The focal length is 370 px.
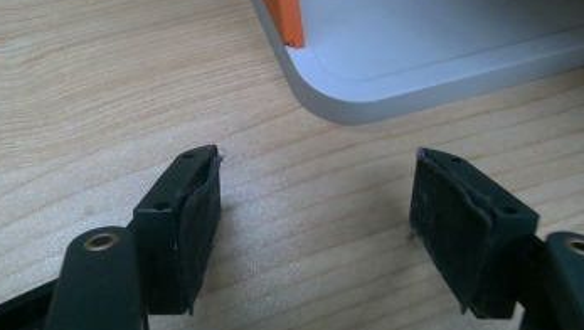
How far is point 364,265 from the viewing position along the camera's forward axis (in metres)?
0.10

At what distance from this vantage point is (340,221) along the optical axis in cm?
11.0

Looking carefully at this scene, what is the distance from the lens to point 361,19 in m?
0.14

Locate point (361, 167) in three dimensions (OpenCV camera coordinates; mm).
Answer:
(22, 1, 119)

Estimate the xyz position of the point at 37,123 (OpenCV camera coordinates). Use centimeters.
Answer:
(-8.6, -1.4, 12.0)

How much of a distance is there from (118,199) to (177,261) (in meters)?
0.05

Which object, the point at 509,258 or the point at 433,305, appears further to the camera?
the point at 433,305

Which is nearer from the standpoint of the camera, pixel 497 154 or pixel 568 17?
pixel 497 154

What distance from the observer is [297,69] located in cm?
12.3

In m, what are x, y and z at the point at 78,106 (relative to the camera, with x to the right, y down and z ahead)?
(-0.075, -0.020, 0.124)

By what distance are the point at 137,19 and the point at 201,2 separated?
2.8 centimetres

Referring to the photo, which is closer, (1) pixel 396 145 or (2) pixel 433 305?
(2) pixel 433 305

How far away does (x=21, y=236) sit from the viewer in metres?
0.10

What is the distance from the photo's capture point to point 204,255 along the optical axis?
82 millimetres

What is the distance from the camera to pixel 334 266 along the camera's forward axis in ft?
0.34

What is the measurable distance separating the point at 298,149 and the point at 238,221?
3.1 cm

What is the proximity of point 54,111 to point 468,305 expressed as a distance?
0.440 feet

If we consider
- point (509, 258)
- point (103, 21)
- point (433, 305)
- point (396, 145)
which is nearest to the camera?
point (509, 258)

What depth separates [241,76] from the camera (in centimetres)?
13.5

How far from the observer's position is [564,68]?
14.3 cm

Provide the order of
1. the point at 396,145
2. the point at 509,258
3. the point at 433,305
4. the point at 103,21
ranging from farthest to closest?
1. the point at 103,21
2. the point at 396,145
3. the point at 433,305
4. the point at 509,258

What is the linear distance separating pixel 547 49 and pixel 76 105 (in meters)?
0.17
